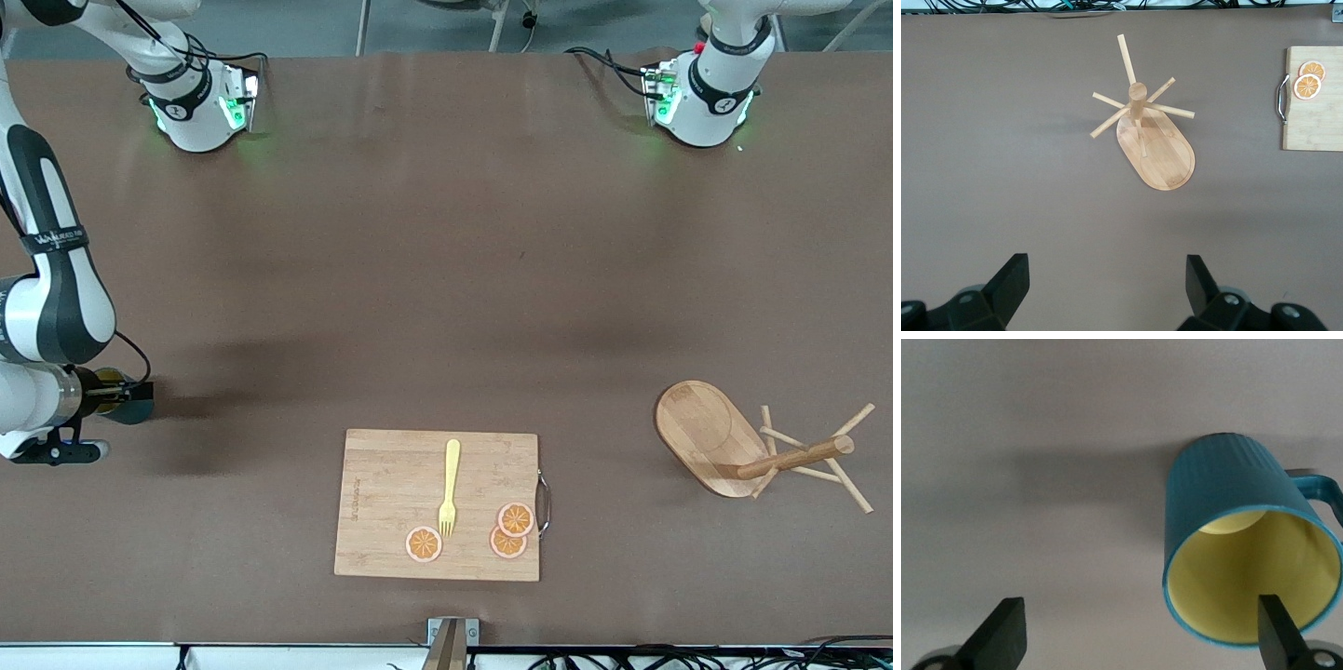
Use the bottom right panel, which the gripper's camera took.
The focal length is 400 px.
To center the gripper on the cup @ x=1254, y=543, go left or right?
Should be right.
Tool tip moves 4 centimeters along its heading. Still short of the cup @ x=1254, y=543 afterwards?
yep
